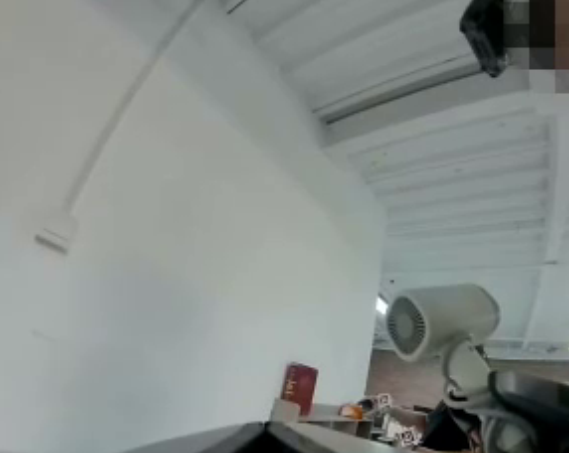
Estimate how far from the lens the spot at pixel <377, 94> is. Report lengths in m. 1.61
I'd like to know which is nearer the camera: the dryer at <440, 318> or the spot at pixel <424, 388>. dryer at <440, 318>
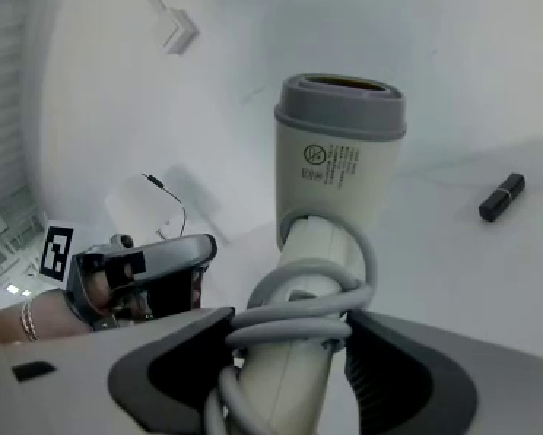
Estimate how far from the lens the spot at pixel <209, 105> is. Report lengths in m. 0.54
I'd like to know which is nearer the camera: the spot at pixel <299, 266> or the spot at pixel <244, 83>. spot at pixel <299, 266>
